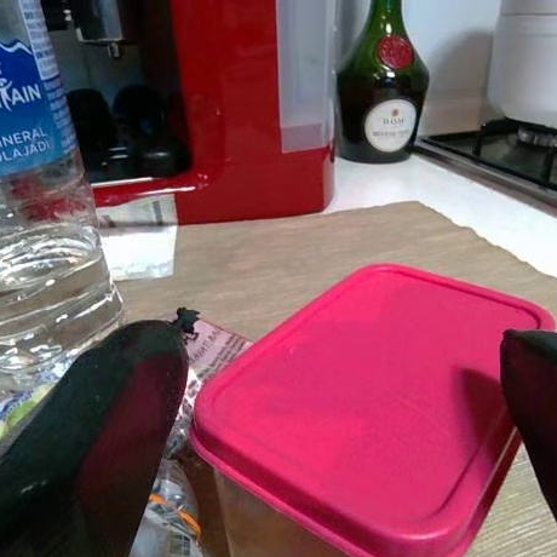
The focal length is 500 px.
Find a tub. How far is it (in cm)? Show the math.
Location: (371, 406)
Endpoints: (202, 387), (505, 476)
Apparent span = √((505 - 202)² + (476 - 387)²) = 316 px
Real span ≈ 6.5 cm
Depth = focal length × real span / apparent span = 500 × 6.5 / 316 = 10.3 cm
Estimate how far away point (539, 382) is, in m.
0.085
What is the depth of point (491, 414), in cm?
10.2
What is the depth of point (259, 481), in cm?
9.4
